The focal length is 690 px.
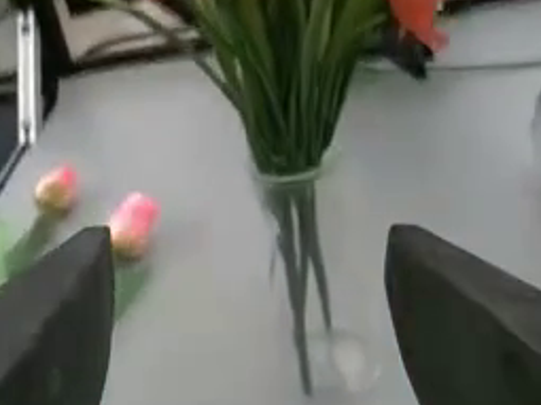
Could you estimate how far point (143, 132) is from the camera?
67.2 centimetres

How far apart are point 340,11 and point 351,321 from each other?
22.8cm

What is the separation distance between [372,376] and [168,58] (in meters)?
0.547

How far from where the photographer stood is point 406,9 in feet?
0.746

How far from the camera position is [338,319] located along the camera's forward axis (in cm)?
43.1

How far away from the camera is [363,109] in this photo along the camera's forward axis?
64.2cm

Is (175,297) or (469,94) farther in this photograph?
(469,94)

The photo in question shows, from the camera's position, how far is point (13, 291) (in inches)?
3.08

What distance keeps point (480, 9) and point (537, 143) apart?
1.121ft

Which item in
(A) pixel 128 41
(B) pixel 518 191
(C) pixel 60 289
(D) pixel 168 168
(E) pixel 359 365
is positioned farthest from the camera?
(A) pixel 128 41

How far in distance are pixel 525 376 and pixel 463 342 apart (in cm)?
1.2

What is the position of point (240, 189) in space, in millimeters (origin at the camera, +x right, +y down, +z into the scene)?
(-26, -11, 562)

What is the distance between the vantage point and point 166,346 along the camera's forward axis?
43.0 cm

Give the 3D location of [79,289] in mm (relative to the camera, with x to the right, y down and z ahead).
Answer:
(-23, 10, 81)

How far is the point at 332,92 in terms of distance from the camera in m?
0.289

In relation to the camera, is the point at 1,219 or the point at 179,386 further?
the point at 1,219

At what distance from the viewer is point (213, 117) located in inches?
26.67

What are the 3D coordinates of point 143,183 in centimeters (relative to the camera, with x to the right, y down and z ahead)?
(-11.3, -1.7, 59.4)

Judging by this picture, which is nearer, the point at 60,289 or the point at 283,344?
the point at 60,289

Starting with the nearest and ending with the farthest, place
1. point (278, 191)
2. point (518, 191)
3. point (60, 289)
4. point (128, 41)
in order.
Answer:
point (60, 289)
point (278, 191)
point (518, 191)
point (128, 41)

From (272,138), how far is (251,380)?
0.525 feet

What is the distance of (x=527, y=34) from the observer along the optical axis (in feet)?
2.353

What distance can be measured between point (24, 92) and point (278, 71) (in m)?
0.531
